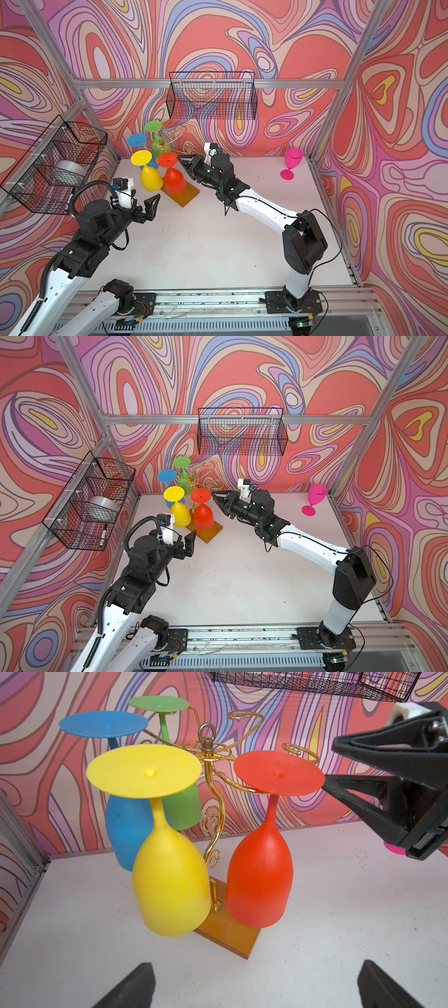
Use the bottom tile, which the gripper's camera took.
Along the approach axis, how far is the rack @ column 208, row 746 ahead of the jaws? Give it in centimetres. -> The fingertips would draw even with the rack @ column 208, row 746 after a forward move of 21.1 cm.
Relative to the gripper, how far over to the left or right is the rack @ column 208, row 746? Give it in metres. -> The lateral move that lines the hand up with the rack @ column 208, row 746 is 0.048 m to the left.
